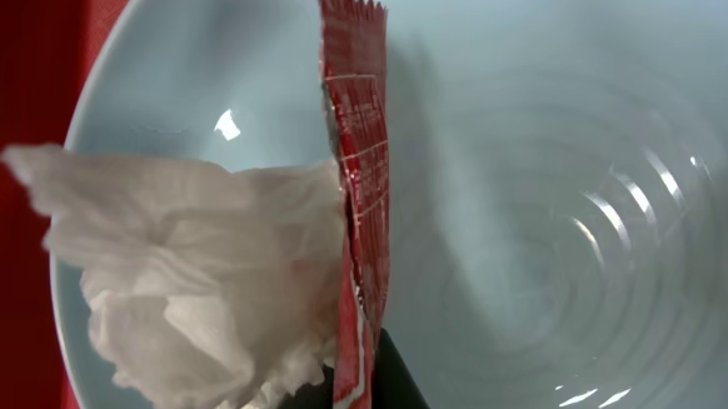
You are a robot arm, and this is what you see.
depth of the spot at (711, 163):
9.3cm
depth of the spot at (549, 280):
10.0cm
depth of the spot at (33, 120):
8.2cm
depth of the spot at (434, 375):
10.6cm
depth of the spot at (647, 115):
9.0cm
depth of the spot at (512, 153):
9.1cm
